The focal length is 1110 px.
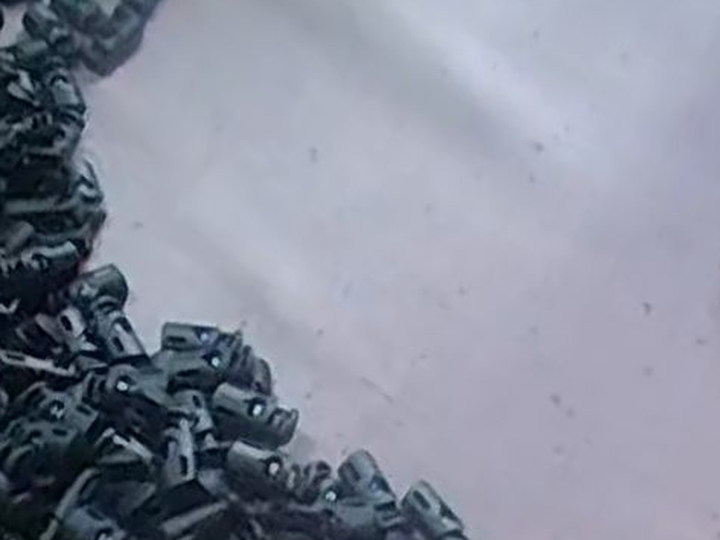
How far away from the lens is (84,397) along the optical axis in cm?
35.3

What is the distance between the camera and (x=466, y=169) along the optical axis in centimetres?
43.1

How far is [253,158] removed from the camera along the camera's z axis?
0.434 meters

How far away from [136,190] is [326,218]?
0.242ft

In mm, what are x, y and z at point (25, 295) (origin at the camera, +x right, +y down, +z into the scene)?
(-113, 9, 374)

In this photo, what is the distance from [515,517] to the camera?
35.3cm

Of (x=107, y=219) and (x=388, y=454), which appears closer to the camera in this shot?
(x=388, y=454)

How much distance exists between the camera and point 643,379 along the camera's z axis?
38.4 centimetres

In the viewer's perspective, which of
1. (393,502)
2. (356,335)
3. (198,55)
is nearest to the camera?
(393,502)

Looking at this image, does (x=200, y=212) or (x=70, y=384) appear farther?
(x=200, y=212)

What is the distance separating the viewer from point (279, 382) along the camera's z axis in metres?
0.379

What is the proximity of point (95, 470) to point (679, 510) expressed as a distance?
184 millimetres

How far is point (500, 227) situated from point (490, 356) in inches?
2.21

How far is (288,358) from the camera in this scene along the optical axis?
38.3 centimetres

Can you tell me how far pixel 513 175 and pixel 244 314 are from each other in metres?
0.120

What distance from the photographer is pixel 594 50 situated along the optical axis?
0.472 m

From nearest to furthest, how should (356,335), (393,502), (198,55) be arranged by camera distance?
(393,502) → (356,335) → (198,55)

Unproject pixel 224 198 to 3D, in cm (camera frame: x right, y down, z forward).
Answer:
(-5.2, -2.7, 42.2)

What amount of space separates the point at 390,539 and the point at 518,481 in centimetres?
5.1

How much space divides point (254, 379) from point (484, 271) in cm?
9.7

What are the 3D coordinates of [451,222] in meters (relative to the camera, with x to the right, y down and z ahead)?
(0.034, -0.018, 0.417)

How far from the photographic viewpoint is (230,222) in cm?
41.7
